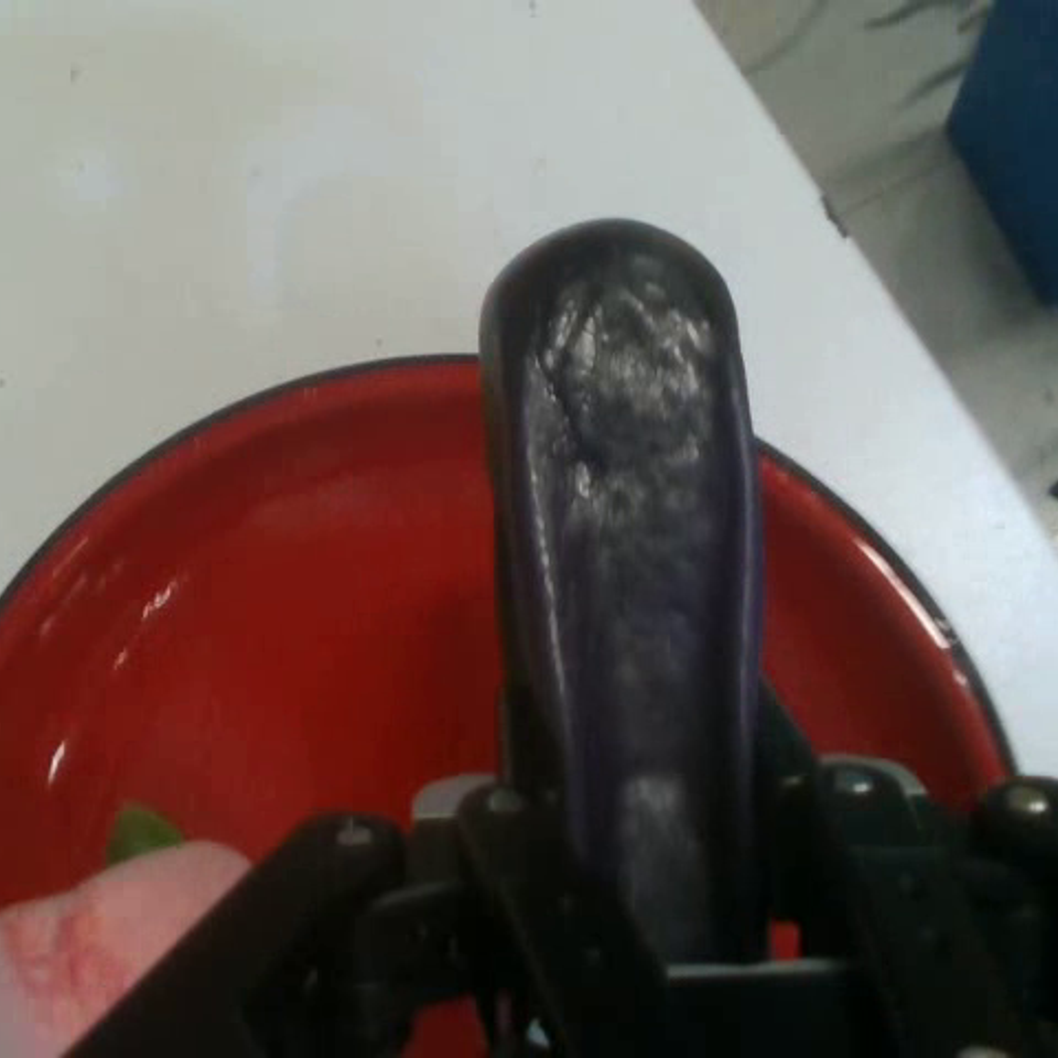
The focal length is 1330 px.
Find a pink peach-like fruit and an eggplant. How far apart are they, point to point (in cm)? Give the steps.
Pink peach-like fruit: pixel (91, 959), depth ≈ 26.0 cm
Eggplant: pixel (631, 554), depth ≈ 16.4 cm
Offset in the image plane ≈ 11.9 cm
Depth offset = 26.0 - 16.4 = 9.6 cm
Straight-line distance = sqrt(offset in the image plane^2 + depth offset^2) = sqrt(11.9^2 + 9.6^2) = 15.3 cm
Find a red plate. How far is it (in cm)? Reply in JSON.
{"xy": [258, 640], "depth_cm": 33.3}
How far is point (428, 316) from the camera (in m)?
0.357
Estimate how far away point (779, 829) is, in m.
0.152
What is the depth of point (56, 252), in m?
0.378
